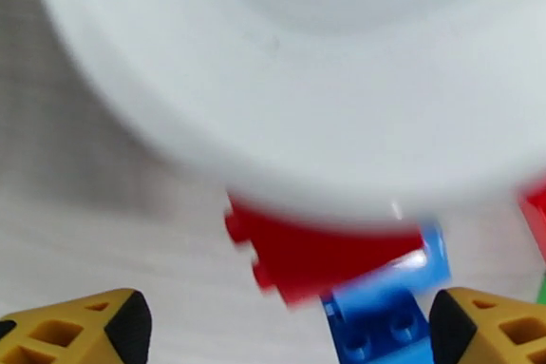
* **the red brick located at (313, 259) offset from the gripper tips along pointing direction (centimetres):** 0.8
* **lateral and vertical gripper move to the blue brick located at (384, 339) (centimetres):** right by 3.1, then down by 2.3
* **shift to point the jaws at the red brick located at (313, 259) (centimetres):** right by 0.6, then up by 1.5
